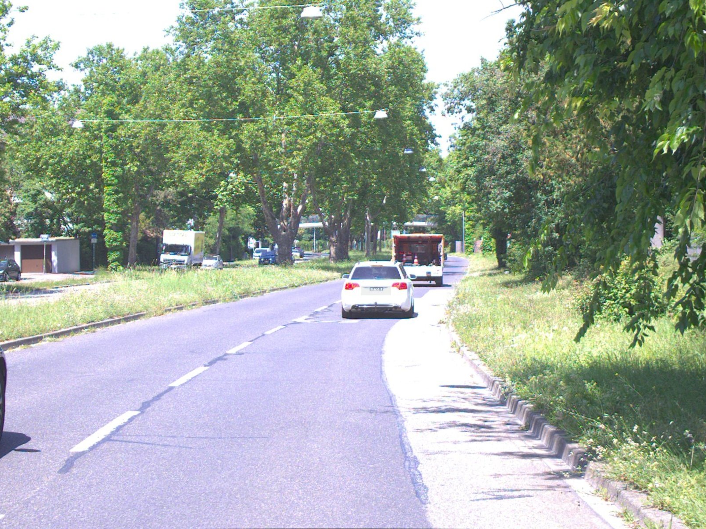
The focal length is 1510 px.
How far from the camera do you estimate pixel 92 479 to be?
33.9ft

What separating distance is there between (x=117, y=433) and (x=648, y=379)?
505 centimetres

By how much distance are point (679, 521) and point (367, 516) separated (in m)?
1.89

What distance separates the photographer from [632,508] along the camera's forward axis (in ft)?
29.6

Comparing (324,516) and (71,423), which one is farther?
(71,423)

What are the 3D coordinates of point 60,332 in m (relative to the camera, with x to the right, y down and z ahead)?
(-5.24, 1.21, 27.00)

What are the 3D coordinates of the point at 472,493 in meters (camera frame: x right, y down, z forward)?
(0.80, 1.52, 10.11)

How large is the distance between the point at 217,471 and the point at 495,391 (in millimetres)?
7705

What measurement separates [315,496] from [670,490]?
2.20 meters

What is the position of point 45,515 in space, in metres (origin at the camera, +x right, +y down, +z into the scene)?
(-1.80, 1.47, 8.84)

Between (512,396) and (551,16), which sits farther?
(512,396)

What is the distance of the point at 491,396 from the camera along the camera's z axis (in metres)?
17.4

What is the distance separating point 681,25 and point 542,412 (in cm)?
617

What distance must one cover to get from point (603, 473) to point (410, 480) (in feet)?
4.68

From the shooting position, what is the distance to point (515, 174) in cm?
4959

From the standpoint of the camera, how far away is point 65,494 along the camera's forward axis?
31.7 ft

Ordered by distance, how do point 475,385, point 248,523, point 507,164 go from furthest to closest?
point 507,164 → point 475,385 → point 248,523

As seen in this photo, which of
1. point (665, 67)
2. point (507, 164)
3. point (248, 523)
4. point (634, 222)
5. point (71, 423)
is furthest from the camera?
point (507, 164)

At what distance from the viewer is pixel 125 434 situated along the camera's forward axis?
13.1m

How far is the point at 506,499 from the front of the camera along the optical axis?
32.4 ft

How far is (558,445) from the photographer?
1223 cm

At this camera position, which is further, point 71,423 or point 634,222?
point 71,423

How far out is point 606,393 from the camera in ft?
45.3
